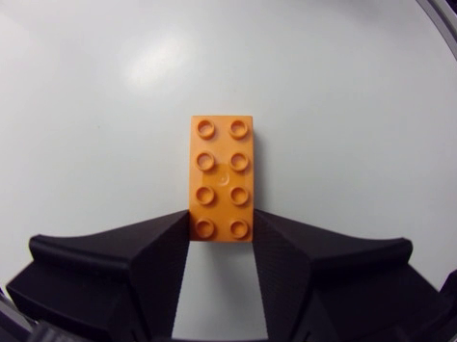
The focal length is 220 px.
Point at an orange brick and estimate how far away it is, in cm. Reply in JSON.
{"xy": [222, 133], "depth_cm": 11.7}
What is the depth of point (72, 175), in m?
0.14
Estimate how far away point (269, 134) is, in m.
0.13
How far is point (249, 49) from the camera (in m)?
0.13
